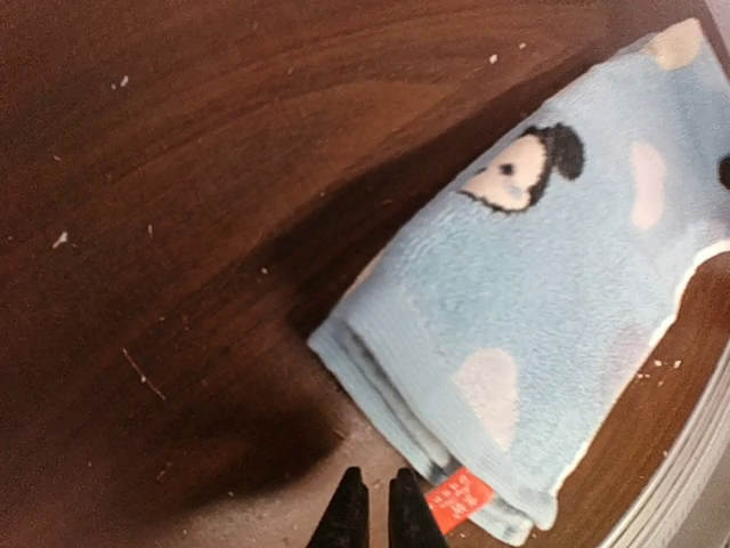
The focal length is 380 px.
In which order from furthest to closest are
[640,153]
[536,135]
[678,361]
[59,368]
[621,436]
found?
[678,361] → [621,436] → [640,153] → [536,135] → [59,368]

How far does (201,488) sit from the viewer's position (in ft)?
0.32

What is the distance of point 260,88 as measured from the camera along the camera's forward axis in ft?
0.32

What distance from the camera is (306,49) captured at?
102mm

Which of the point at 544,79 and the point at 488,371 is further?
the point at 544,79

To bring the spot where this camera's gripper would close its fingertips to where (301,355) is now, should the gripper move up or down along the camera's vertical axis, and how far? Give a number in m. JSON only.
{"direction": "up", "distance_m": 0.033}

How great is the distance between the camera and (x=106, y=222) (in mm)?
85

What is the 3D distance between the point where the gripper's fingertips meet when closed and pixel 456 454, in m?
0.03

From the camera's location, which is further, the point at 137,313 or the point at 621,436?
the point at 621,436

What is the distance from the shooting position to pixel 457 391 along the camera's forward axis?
106 millimetres

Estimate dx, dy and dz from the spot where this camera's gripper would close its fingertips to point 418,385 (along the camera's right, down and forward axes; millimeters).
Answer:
(10, -27, 5)

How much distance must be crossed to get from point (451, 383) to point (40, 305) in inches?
4.69

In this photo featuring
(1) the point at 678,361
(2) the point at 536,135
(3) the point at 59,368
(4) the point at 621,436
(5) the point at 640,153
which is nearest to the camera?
(3) the point at 59,368

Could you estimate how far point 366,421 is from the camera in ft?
0.38

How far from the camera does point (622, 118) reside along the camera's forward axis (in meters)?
0.13

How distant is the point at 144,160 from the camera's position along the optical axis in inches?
3.47

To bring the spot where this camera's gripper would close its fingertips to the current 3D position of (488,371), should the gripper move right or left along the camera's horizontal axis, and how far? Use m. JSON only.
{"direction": "right", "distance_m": 0.034}

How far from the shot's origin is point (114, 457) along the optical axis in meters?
0.09

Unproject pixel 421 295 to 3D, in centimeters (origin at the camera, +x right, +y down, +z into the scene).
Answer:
(1.2, 0.3, 9.4)

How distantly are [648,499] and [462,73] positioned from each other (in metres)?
0.29

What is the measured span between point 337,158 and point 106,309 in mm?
79

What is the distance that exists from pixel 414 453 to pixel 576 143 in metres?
0.12

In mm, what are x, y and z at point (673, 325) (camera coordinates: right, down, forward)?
(186, 26, 189)

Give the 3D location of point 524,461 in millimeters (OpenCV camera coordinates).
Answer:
(56, 66, 125)

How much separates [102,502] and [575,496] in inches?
8.21

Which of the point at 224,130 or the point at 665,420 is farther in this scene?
the point at 665,420

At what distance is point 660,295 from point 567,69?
117 mm
